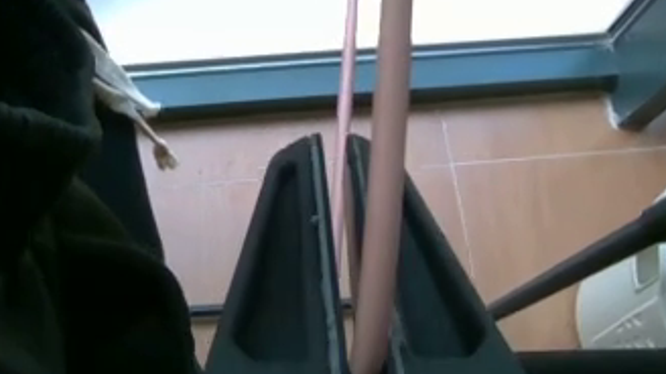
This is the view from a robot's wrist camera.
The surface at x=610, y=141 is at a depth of 134 centimetres.
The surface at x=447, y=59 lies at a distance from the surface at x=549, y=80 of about 20 centimetres.
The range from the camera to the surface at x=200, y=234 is 120 centimetres.
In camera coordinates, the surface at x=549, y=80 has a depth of 135 centimetres.
